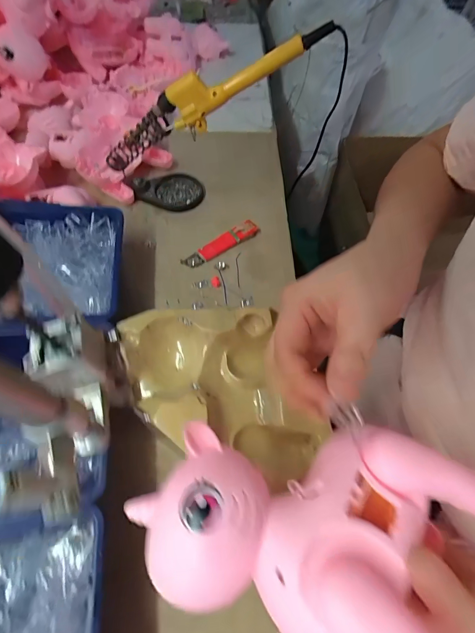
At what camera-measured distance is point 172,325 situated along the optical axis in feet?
1.00

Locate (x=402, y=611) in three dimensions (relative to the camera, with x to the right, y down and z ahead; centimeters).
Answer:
(6.7, 12.0, 13.1)

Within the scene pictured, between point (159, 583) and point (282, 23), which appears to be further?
point (282, 23)

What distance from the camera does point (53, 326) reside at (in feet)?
0.41

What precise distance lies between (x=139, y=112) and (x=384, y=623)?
624mm

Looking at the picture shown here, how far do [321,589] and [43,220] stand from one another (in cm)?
39.1

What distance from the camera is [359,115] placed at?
2.888 ft

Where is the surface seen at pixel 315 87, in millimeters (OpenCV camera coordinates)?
(171, -499, 706)

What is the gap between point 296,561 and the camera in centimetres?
14.5

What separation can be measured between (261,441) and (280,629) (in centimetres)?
13.8

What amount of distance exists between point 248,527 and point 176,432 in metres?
0.12

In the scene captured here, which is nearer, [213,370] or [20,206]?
[213,370]

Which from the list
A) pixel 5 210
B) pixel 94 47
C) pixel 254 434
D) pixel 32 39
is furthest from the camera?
pixel 94 47

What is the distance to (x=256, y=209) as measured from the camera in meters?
0.46

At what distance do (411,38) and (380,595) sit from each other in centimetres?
111.1

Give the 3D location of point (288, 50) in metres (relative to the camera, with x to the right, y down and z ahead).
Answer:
(0.050, -0.261, 0.318)

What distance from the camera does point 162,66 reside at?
1.802ft

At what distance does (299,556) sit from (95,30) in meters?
0.71

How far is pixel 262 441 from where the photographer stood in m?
0.28

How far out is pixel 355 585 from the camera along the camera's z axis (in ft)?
0.45

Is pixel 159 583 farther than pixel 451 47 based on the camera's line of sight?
No

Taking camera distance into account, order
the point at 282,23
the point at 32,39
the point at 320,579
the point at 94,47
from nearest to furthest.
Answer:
the point at 320,579, the point at 32,39, the point at 94,47, the point at 282,23

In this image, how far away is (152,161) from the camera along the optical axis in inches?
18.12
